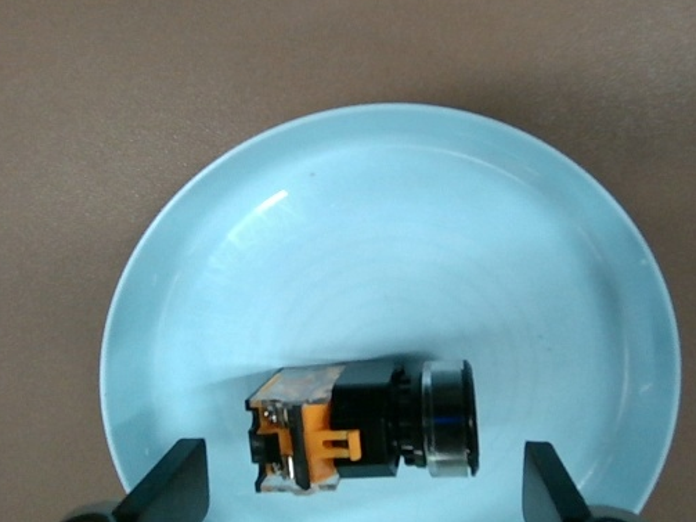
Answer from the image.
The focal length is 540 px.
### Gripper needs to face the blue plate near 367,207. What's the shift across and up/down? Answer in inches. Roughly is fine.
right by 0 inches, up by 3 inches

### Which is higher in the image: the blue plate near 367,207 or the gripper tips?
the blue plate near 367,207

